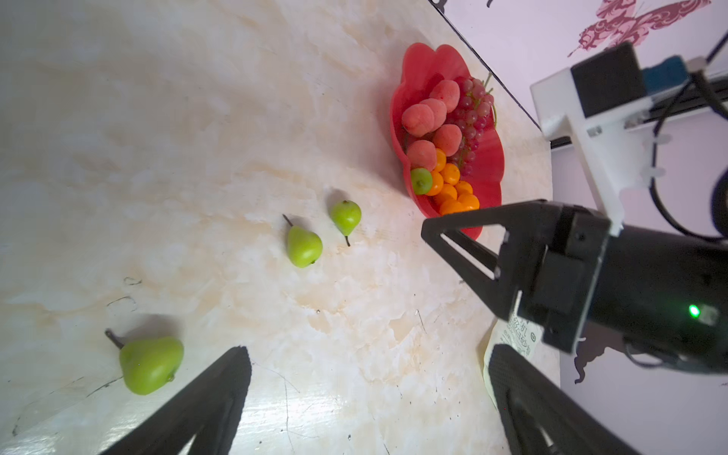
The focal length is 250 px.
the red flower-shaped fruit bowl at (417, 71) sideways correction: 2.8 inches to the right
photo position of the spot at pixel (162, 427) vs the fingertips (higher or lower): lower
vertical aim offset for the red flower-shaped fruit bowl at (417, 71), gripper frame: 3.9 inches up
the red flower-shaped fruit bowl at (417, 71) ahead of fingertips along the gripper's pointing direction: 12.6 inches
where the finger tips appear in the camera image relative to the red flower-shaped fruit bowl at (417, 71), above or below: below
